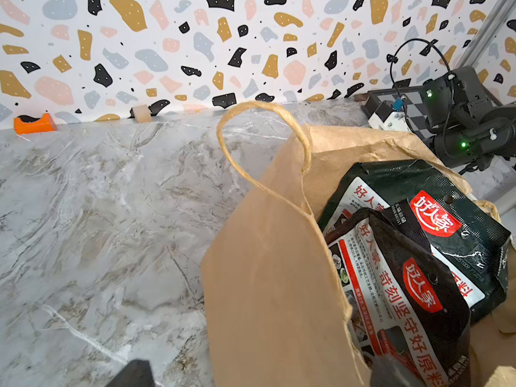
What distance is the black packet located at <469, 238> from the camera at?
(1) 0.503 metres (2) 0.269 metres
(2)
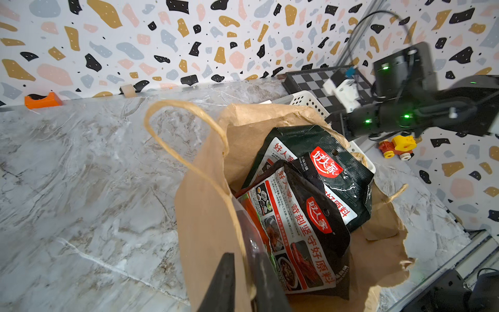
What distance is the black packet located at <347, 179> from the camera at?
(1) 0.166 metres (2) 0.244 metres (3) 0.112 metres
(2)
